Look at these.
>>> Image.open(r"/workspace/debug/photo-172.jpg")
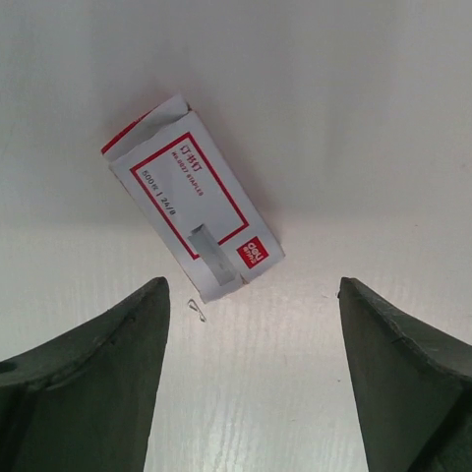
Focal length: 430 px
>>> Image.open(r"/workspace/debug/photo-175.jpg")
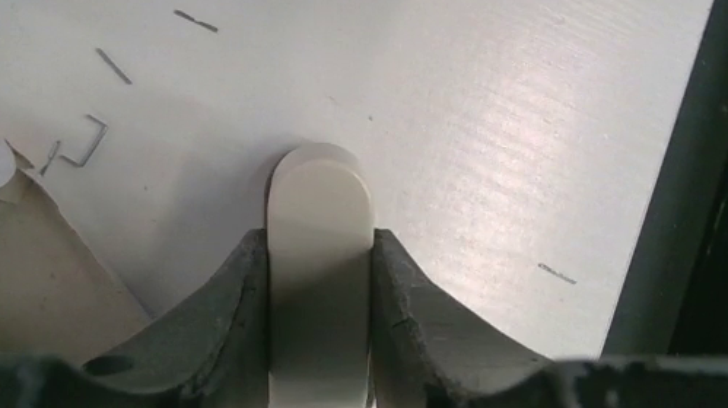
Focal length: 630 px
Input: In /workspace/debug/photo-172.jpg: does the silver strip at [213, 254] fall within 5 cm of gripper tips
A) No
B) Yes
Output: B
